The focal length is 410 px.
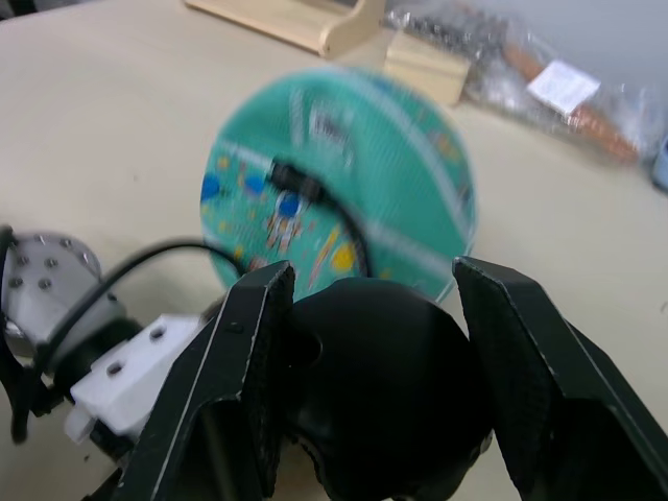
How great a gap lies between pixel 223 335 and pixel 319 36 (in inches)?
22.96

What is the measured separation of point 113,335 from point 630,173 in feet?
1.733

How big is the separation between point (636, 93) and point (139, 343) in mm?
598

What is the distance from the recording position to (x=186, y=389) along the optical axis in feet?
0.191

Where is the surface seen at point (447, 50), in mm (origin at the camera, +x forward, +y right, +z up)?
(511, 145, 249)

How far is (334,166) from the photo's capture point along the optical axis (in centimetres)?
21.5

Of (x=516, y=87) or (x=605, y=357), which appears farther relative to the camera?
(x=516, y=87)

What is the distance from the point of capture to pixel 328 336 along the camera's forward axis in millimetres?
78

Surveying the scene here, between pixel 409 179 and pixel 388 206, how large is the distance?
1.6 cm

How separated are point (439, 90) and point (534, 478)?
515 mm

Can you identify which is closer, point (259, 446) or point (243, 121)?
point (259, 446)

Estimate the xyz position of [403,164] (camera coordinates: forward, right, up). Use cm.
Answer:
(18.9, 3.3, 3.9)

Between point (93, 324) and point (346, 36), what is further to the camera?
point (346, 36)

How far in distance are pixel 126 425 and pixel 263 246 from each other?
0.117 metres

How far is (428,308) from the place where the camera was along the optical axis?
85mm

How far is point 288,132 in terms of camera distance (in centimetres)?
23.6

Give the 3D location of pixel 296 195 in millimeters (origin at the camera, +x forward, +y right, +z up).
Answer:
(217, -19, 28)

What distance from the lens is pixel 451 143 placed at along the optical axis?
0.207 meters

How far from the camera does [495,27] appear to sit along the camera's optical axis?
535 millimetres

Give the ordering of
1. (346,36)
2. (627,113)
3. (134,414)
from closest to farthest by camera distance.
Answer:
(134,414) → (627,113) → (346,36)

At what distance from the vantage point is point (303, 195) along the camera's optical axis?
0.213 metres

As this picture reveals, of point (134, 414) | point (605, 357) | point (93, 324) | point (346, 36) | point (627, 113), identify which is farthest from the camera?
point (346, 36)

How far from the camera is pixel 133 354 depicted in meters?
0.164
